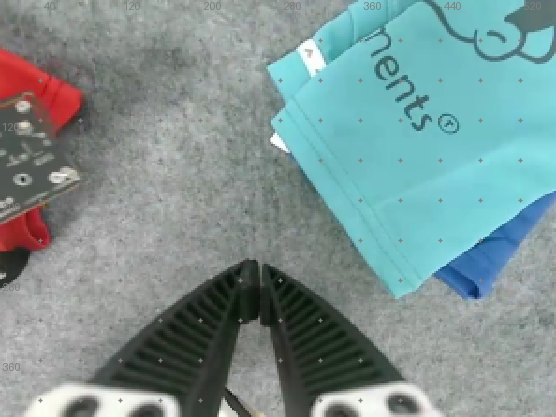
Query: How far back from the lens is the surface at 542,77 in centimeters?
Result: Approximately 20.2 cm.
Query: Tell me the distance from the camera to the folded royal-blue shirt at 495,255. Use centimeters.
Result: It's roughly 22.4 cm from the lens.
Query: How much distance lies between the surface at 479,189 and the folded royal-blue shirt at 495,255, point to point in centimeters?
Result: Just about 4.6 cm.
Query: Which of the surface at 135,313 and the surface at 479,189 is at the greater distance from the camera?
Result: The surface at 135,313 is further.
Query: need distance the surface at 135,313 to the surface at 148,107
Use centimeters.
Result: Just about 13.3 cm.
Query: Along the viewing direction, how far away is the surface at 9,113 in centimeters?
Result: It's 18.0 cm away.
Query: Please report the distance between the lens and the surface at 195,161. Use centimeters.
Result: I'd estimate 24.7 cm.
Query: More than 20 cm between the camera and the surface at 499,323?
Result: Yes.
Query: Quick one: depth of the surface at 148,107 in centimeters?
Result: The depth is 23.9 cm.
